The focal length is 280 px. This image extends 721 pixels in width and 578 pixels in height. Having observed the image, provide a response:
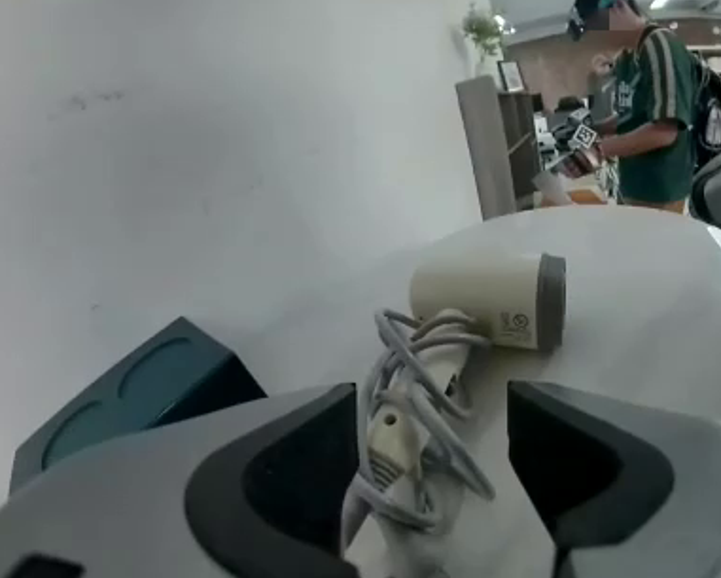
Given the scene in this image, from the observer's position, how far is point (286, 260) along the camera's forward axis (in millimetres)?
412

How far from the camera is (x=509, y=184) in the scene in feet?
2.835

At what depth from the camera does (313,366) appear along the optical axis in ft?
0.970

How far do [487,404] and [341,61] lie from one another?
0.558 metres

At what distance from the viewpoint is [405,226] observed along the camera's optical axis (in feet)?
2.025

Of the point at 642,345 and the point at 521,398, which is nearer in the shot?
the point at 521,398

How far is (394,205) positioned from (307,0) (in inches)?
16.46

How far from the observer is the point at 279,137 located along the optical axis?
0.374m

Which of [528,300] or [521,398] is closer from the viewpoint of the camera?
[521,398]

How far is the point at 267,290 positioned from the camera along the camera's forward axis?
0.394 meters

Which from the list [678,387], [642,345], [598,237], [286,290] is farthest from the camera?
[286,290]

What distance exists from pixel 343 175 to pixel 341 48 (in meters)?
0.242

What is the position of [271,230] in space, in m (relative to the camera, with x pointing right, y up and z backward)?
(-0.122, 0.077, -0.388)

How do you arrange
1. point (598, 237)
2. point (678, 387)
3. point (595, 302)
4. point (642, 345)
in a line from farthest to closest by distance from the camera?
1. point (598, 237)
2. point (595, 302)
3. point (642, 345)
4. point (678, 387)

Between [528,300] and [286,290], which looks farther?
[286,290]

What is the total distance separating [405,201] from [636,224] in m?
0.455

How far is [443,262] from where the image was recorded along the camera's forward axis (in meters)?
0.215

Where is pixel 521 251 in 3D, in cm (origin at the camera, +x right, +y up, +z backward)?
(20.6, 4.6, -32.7)

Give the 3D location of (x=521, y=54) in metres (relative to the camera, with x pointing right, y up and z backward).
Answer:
(2.377, 3.740, -3.112)

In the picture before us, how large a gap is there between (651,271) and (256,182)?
0.477 m

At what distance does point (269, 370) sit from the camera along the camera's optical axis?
0.318 metres

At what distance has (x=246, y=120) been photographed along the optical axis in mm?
336

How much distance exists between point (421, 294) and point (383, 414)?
0.101 m
